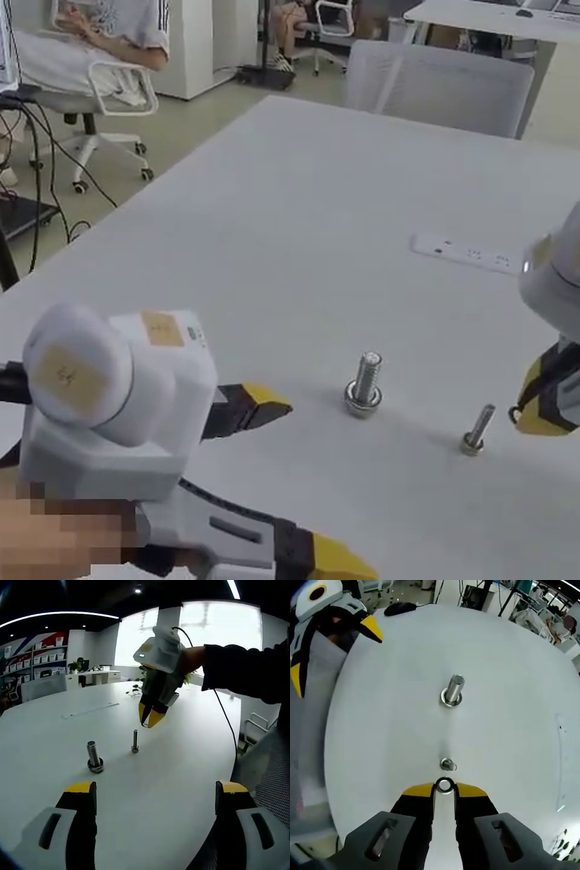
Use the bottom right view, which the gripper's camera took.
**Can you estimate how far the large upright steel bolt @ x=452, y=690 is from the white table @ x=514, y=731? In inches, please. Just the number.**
5.9

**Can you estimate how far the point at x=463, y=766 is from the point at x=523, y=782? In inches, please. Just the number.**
5.5

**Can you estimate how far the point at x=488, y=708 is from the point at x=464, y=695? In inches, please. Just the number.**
2.0

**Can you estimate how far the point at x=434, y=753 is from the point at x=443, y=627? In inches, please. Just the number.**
12.5

